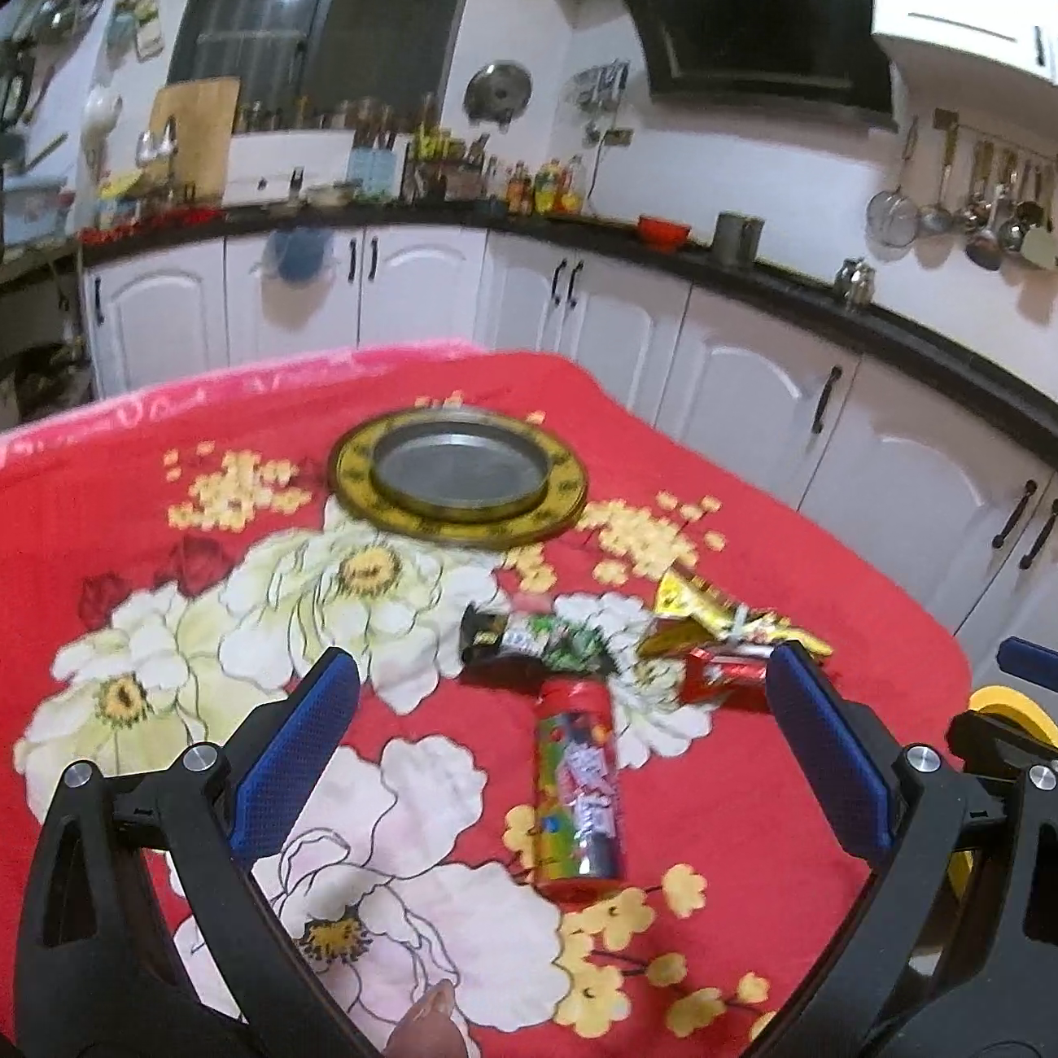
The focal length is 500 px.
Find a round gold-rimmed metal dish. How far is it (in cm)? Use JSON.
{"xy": [450, 475], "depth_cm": 37.5}
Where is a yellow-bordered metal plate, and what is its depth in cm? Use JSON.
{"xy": [558, 509], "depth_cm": 35.7}
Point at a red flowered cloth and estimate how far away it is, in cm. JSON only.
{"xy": [129, 560], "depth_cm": 22.7}
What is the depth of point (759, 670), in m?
0.242
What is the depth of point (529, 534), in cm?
32.4
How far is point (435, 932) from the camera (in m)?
0.131
